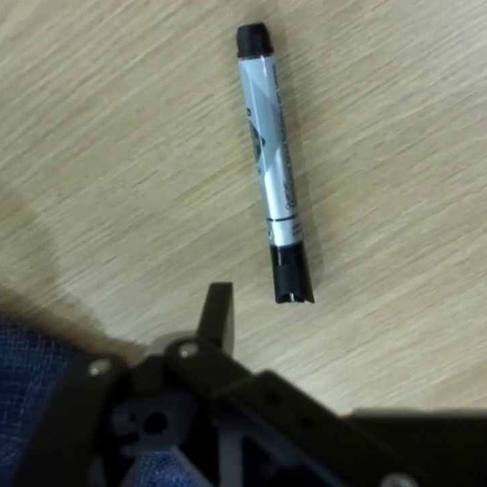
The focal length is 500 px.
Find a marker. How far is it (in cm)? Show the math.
Location: (258, 72)
Opposite edges: (256, 167), (289, 161)
Apparent span = sqrt((289 - 256)**2 + (167 - 161)**2) = 34 px
Physical span ~ 1.6 cm
Depth = focal length * physical span / apparent span = 500 * 1.6 / 34 = 23.5 cm
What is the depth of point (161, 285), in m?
0.278
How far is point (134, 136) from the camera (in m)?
0.246
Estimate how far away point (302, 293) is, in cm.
25.6
